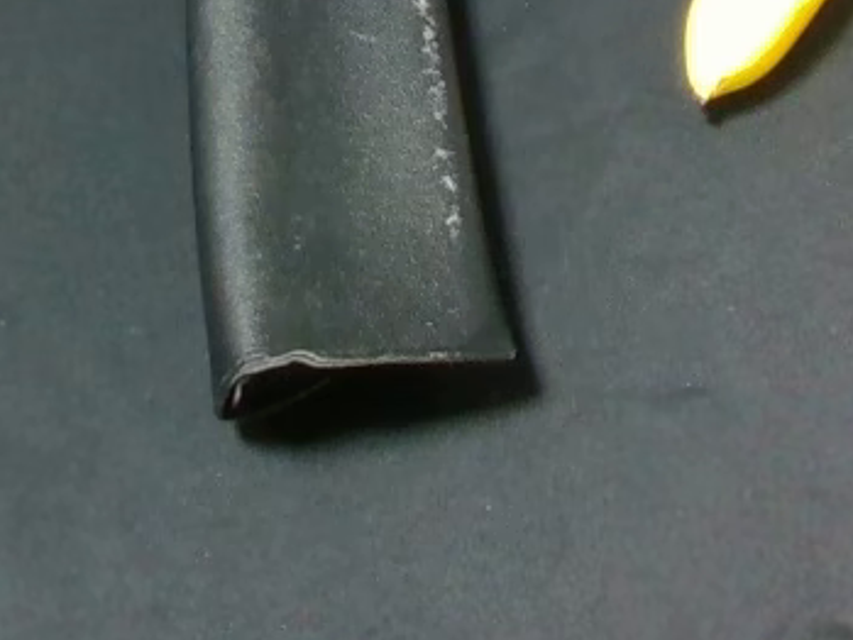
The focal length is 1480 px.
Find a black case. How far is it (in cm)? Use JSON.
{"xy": [343, 230], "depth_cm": 36.5}
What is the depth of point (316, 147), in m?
0.38
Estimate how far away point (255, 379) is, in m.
0.34
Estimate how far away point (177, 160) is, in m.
0.41
